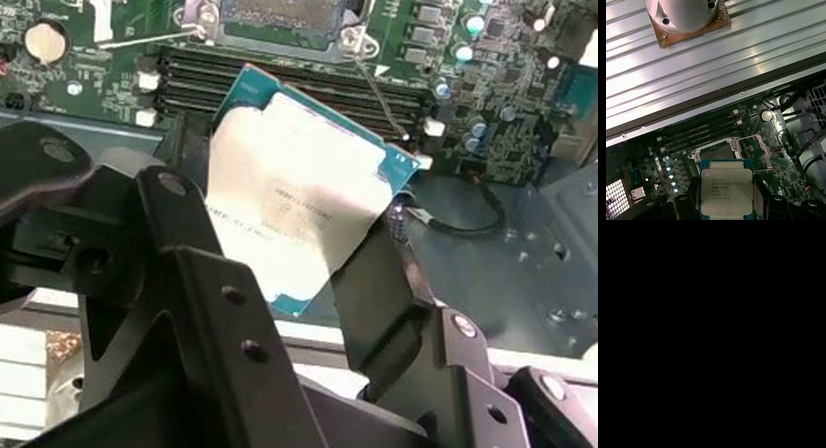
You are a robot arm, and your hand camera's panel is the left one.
- depth of the chip at pixel (307, 172)
I need it in cm.
- Approximately 14.4 cm.
- How far back is pixel (593, 65) relative to pixel (361, 146), as seen by the camera, in cm?
- Approximately 16.4 cm.
- Calculate the distance from pixel (386, 332) to the chip at pixel (307, 172). I need it in cm.
- Approximately 3.9 cm.
